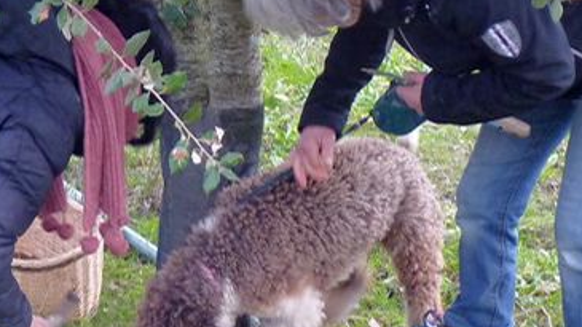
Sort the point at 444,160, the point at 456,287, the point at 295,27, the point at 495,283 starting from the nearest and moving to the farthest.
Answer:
the point at 295,27 → the point at 495,283 → the point at 456,287 → the point at 444,160

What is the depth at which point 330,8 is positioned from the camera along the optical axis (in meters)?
3.21

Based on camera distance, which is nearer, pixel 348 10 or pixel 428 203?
pixel 348 10

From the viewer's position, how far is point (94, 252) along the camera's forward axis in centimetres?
418

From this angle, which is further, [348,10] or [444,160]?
[444,160]

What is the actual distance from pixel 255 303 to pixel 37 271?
0.79 metres

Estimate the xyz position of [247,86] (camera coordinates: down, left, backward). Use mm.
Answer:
(-266, 151, -4320)

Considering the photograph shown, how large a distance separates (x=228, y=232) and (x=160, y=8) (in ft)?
2.65

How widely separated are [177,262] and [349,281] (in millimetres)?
809

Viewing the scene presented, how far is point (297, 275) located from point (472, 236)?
0.68m

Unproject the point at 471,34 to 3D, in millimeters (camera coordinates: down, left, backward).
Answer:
(-334, -466, -3253)

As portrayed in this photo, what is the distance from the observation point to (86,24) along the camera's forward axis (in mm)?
2636

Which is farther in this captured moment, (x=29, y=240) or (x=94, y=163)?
(x=29, y=240)

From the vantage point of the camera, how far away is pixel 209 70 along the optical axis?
4.30m

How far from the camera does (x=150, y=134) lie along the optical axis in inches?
152

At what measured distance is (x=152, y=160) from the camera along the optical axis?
599 centimetres

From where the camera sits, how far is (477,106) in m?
3.46

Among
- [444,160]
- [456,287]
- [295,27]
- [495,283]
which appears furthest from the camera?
[444,160]

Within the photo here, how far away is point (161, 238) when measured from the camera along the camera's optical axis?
4762 mm

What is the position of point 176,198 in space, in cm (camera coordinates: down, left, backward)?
(13, 43, -460)

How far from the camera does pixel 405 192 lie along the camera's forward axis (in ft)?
15.1

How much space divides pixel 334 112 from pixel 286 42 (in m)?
3.37

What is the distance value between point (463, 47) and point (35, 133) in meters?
1.22
